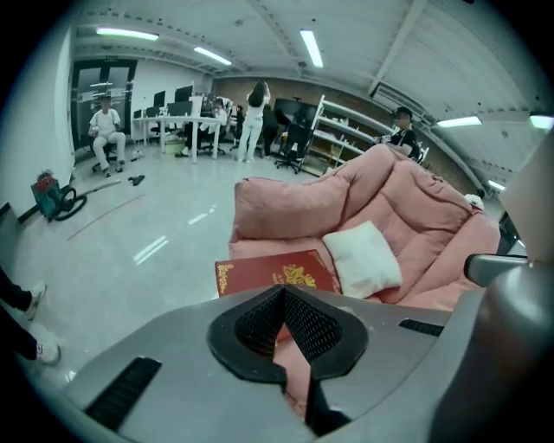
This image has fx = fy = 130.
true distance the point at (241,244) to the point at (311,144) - 13 feet
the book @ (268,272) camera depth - 1 foot
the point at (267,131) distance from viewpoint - 9 feet
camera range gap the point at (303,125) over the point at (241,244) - 6 feet
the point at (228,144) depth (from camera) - 11 feet
